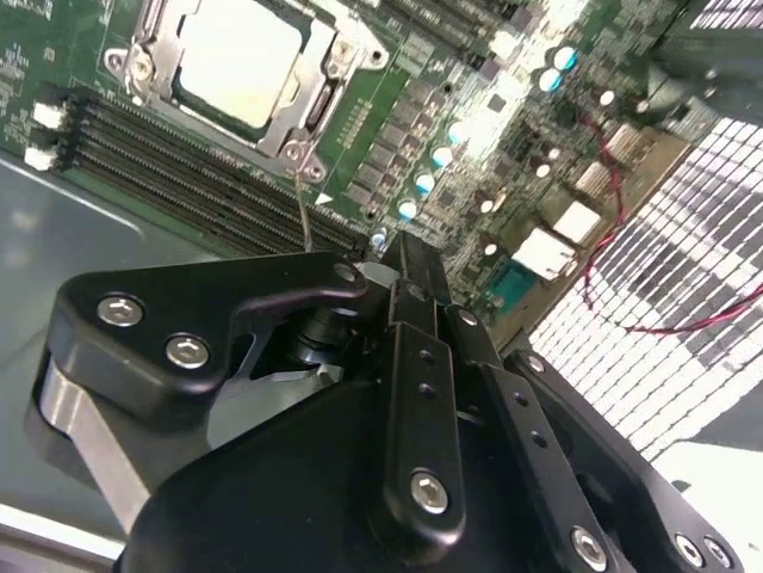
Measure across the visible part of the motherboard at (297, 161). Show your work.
Physical size ≈ 26.3 cm
Endpoints: (26, 161), (640, 161)
Size in the image = 640 − 26 = 614 px
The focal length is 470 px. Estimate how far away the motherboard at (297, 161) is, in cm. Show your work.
Depth = focal length × physical size ÷ size in the image = 470 × 26.3 ÷ 614 = 20.1 cm
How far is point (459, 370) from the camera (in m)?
0.106
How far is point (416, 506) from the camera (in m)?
0.060
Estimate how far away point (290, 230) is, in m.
0.234
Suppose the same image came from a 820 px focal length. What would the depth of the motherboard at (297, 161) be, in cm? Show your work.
Depth = focal length × physical size ÷ size in the image = 820 × 26.3 ÷ 614 = 35.1 cm
